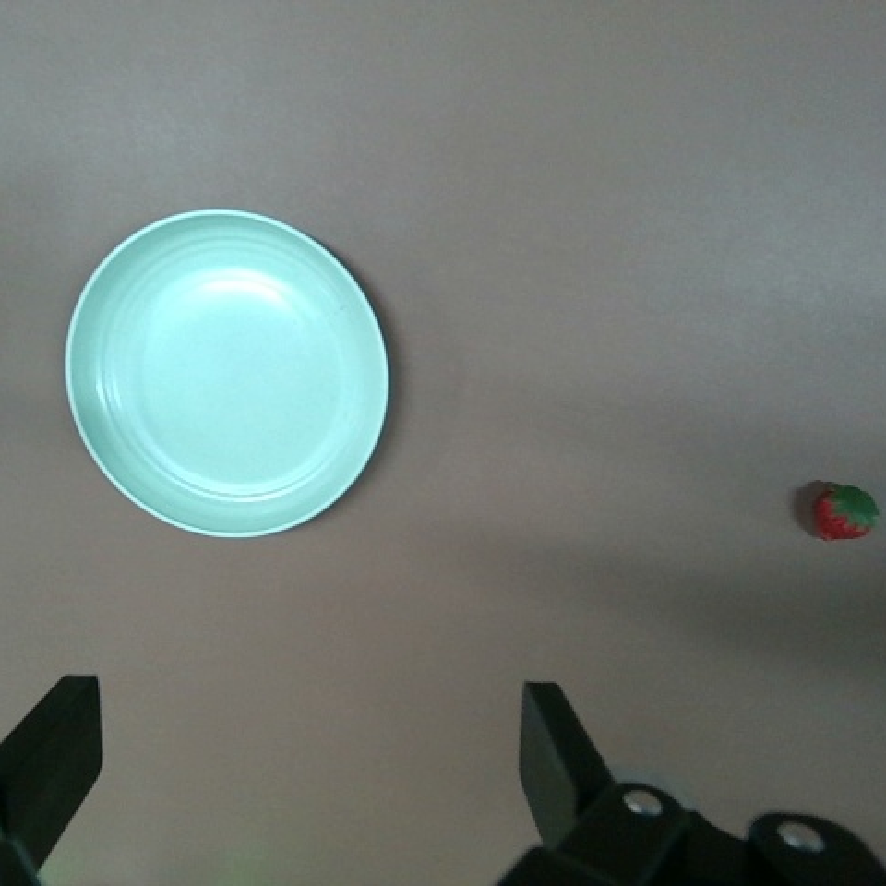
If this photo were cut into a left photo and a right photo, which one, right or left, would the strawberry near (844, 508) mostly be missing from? left
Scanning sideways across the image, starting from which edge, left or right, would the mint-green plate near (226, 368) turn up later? right
